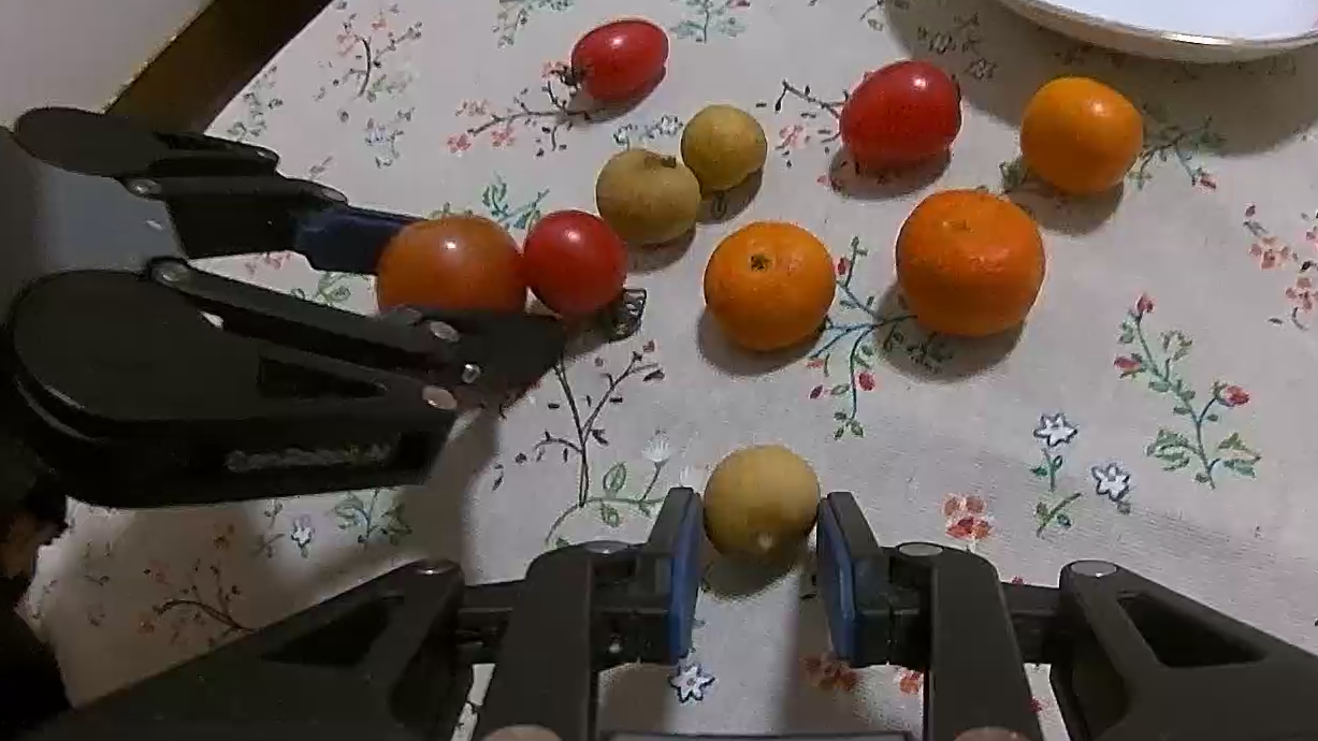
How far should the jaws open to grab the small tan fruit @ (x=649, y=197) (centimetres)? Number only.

3.0

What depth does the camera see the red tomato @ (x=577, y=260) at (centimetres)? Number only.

20.6

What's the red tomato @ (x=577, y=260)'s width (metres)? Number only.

0.027

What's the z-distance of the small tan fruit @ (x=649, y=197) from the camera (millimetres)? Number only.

218

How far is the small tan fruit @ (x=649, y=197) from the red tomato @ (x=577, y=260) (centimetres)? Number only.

2.8

